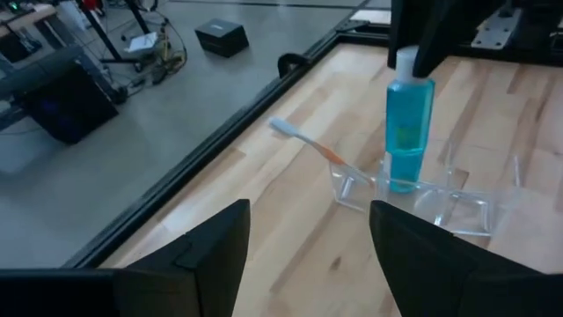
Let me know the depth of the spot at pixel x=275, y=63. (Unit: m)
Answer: 2.533 m
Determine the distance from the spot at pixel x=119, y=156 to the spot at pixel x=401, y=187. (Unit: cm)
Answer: 223.9 cm
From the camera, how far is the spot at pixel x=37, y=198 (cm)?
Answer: 196.0 cm
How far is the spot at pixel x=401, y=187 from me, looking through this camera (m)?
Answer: 0.318 m
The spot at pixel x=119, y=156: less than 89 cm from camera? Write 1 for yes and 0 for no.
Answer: 0
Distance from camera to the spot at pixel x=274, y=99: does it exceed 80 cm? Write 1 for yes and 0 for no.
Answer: 0
